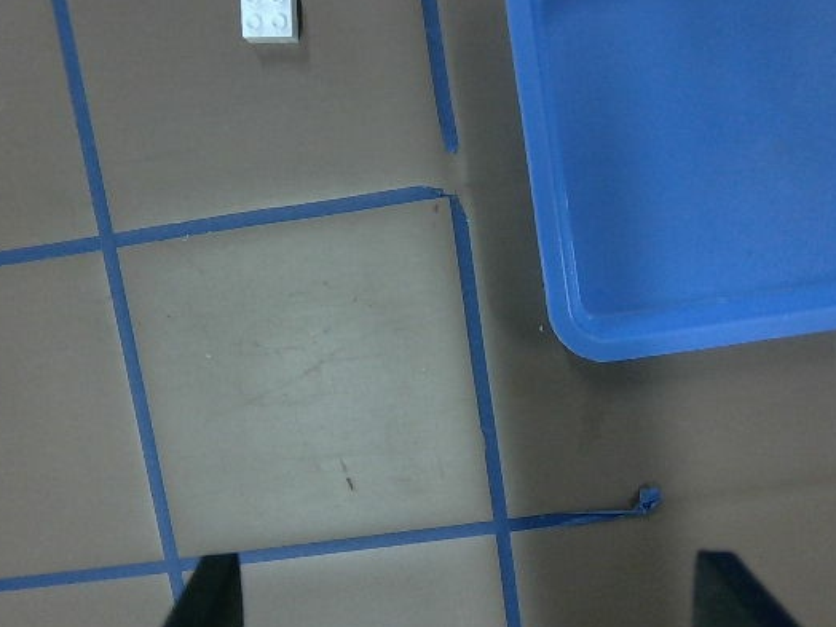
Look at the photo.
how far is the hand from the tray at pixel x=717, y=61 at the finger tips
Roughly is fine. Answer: I'd put it at 16 inches.
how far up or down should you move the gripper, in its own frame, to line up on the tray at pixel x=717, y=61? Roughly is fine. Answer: It's 7 inches up in the gripper's frame.
